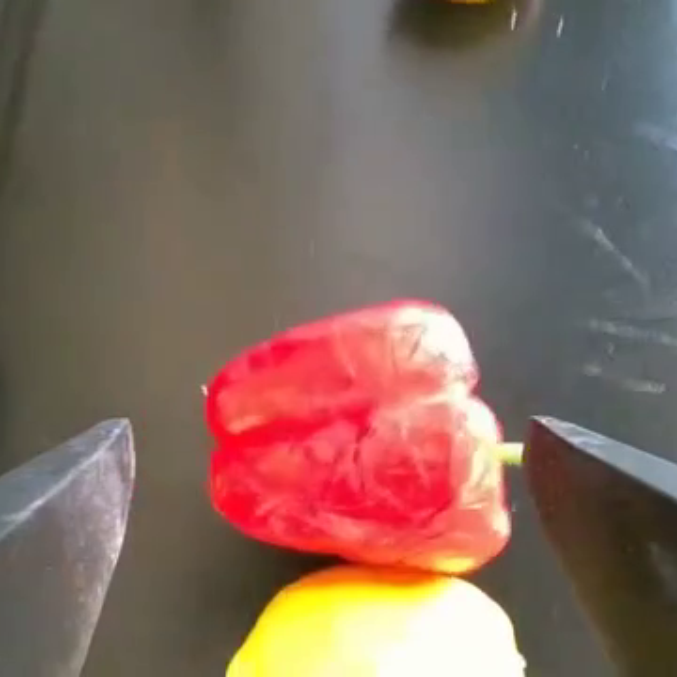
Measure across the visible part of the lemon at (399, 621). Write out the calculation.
True size: about 6.3 cm
Edges: (256, 621), (510, 621)
Size in pixels = 510 - 256 = 254 px
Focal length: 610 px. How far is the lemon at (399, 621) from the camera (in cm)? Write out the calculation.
Distance from the camera = focal length * true size / size in pixels = 610 * 6.3 / 254 = 15.1 cm
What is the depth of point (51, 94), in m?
0.243
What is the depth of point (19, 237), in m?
0.225
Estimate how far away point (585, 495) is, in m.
0.089
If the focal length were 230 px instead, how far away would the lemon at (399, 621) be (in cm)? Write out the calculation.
Distance from the camera = focal length * true size / size in pixels = 230 * 6.3 / 254 = 5.7 cm
